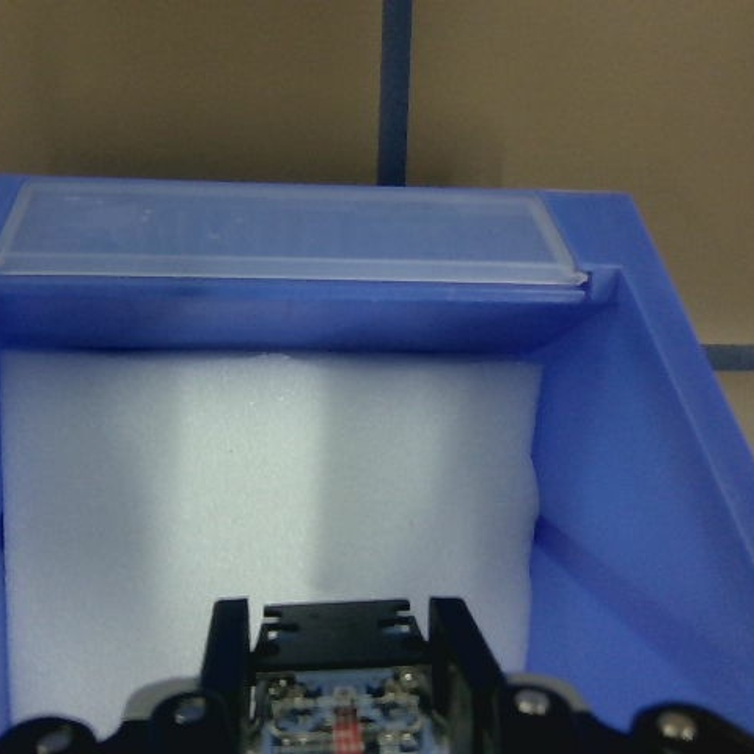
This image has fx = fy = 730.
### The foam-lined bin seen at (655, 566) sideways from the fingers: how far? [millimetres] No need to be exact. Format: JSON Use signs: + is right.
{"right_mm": 79}

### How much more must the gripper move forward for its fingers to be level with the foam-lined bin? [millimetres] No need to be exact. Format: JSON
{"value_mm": 20}

